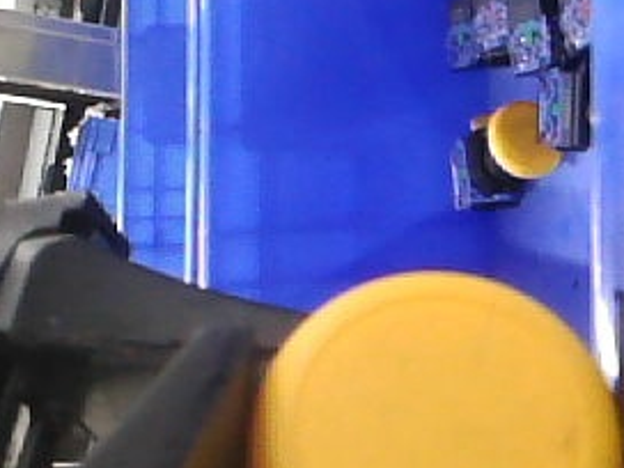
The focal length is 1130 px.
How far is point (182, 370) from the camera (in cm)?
10.1
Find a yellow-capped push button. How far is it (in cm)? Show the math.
Position in the image: (439, 434)
Edges: (253, 461), (620, 461)
Apparent size = 620 - 253 = 367 px
True size ≈ 3.4 cm
Distance from the camera = focal length × true size / apparent size = 1130 × 3.4 / 367 = 10.5 cm
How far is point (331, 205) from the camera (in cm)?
58.4
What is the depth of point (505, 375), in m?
0.113
